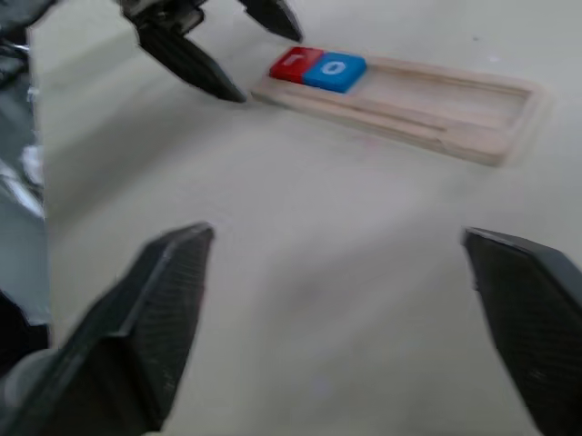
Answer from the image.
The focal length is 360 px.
Operator: closest to cam between the surface at (476, 75) and the surface at (164, 151)?
Robot: the surface at (476, 75)
Operator: From this vantage point, how far off is the surface at (516, 113) (centimetres)?
Robot: approx. 17.0 centimetres
Operator: What's the z-distance of the surface at (55, 241) from the camera (centimetres)?
Robot: approx. 21.6 centimetres
Operator: Which is farther out, the surface at (335, 408) or the surface at (397, 110)?
Robot: the surface at (397, 110)
Operator: how far away is the surface at (553, 277) from the camera in this shot
(in centimetres)
Robot: approx. 6.7 centimetres
